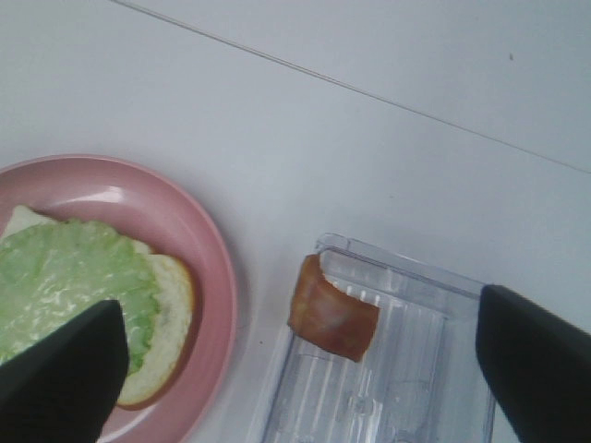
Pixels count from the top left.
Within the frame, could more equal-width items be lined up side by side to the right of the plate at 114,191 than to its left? yes
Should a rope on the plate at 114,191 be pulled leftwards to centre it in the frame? no
